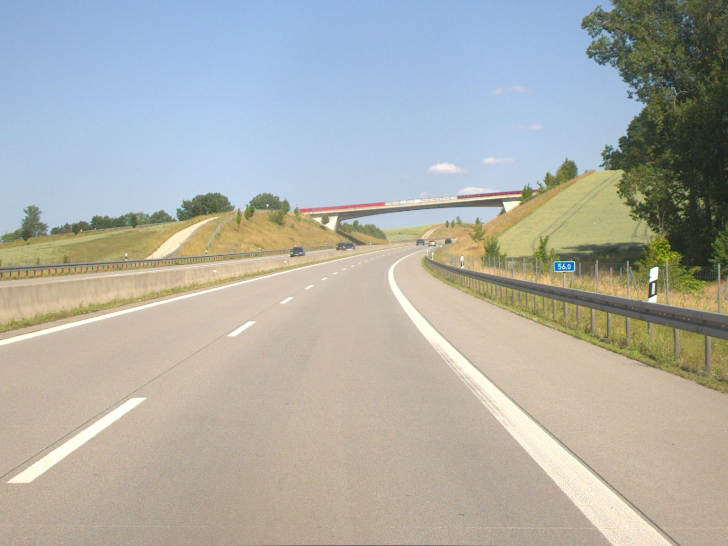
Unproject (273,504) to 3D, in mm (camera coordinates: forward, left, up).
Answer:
(9494, 550, -1399)

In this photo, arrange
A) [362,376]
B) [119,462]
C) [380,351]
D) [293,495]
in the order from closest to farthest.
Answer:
[293,495] → [119,462] → [362,376] → [380,351]

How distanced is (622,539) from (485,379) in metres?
10.4

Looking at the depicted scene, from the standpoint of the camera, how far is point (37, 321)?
31028 millimetres

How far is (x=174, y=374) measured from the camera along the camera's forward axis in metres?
19.1

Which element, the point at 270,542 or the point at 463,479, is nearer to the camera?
the point at 270,542

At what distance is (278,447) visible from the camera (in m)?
12.1

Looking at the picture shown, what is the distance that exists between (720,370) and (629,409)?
5.60 m

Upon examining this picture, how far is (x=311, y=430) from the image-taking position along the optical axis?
13.5 meters

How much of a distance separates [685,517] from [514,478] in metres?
1.75

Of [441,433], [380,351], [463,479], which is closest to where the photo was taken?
[463,479]

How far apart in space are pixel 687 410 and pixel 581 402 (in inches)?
47.9

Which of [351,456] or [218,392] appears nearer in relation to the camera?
[351,456]

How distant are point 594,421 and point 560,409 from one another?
1.04 m

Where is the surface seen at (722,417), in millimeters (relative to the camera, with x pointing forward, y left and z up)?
(14577, -3350, -1344)

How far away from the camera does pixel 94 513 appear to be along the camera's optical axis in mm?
9172

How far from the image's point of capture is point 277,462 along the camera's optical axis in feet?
37.1

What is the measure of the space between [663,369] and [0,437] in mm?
10482

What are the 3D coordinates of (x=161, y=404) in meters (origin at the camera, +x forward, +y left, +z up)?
(15.53, 2.02, -1.31)

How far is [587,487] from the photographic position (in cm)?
1022

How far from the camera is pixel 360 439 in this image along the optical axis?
41.7 ft

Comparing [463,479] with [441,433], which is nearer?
[463,479]

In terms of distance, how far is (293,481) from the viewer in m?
10.4
